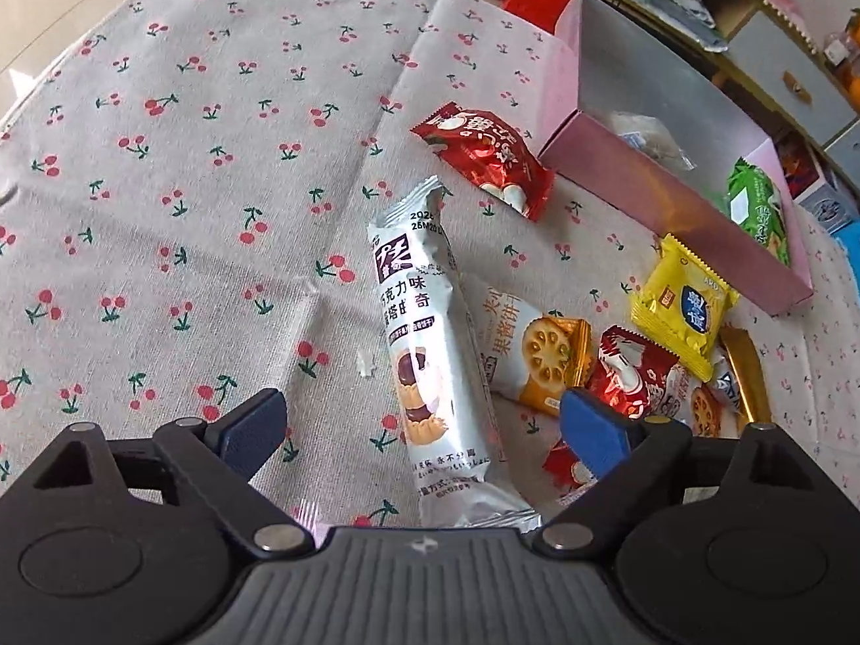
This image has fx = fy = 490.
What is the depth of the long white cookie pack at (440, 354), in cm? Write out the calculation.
Physical size ~ 3.1 cm
Opposite edges: (392, 368), (475, 345)
Size in pixels = sqrt((475 - 392)**2 + (368 - 345)**2) = 86 px
Depth = focal length * physical size / size in pixels = 490 * 3.1 / 86 = 17.7 cm
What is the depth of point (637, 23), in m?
0.929
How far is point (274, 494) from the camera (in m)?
0.155
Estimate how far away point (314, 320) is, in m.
0.189
